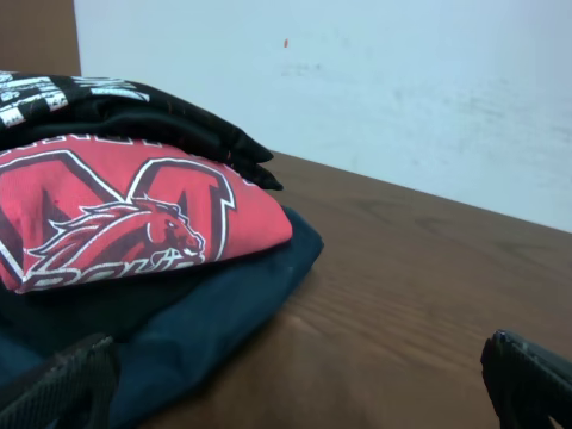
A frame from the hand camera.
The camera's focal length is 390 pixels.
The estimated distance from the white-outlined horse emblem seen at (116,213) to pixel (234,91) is 0.475m.
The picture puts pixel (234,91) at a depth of 0.629m.
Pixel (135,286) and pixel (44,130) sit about 0.099m from each other.
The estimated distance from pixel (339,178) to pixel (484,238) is 0.223m.
